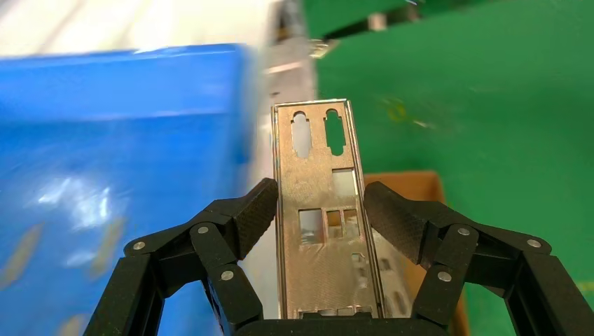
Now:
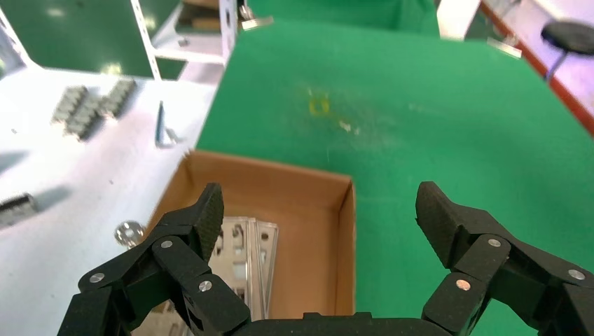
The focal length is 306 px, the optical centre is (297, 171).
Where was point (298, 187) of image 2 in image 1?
[399, 185]
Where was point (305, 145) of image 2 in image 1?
[394, 148]
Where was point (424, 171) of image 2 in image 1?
[493, 146]
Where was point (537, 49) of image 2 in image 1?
out of view
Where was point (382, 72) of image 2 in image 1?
[442, 62]
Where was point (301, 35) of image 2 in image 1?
[364, 47]
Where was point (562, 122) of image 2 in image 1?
out of view
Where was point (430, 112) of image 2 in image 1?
[492, 90]
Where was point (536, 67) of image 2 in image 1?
out of view
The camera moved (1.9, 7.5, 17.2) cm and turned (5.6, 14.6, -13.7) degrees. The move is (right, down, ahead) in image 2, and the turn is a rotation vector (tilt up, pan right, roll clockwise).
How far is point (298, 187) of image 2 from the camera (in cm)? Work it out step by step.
Match in image 1: (399, 185)
Lens distortion: small
Corrected for the turn = (399, 185) rotated by (-5.6, -14.6, 13.7) degrees = (309, 228)
Disparity in y = 228 - 187 = 41 px
Pixels from centre = 228 - 171 = 57 px
Depth = (focal length × move down - pixels from centre × move ahead) / disparity = (306 × 7.5 - 57 × 17.2) / 41 = (2295 - 980.4) / 41 = 1314.6 / 41 = 32.1 cm
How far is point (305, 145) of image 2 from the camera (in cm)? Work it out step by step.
Match in image 1: (394, 148)
Lens distortion: small
Corrected for the turn = (394, 148) rotated by (-5.6, -14.6, 13.7) degrees = (313, 192)
Disparity in y = 192 - 145 = 47 px
Pixels from centre = 192 - 171 = 21 px
Depth = (focal length × move down - pixels from centre × move ahead) / disparity = (306 × 7.5 - 21 × 17.2) / 47 = (2295 - 361.2) / 47 = 1933.8 / 47 = 41.1 cm
